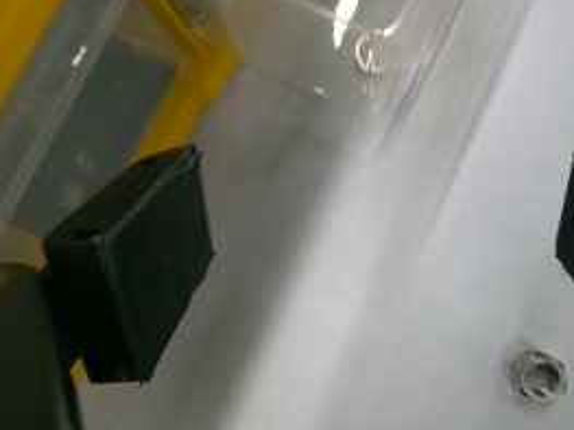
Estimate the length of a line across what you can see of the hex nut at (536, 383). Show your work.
True span ≈ 2.0 cm
Opposite edges: (529, 398), (549, 357)
Span in the image = √((549 − 529)² + (398 − 357)²) = 46 px
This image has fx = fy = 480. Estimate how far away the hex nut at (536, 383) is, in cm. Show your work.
Distance = focal length × true span / span in the image = 480 × 2.0 / 46 = 20.9 cm
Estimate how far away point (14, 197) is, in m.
0.150
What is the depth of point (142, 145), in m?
0.225
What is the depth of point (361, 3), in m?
0.258
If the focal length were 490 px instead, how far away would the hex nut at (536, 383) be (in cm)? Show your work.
Distance = focal length × true span / span in the image = 490 × 2.0 / 46 = 21.3 cm
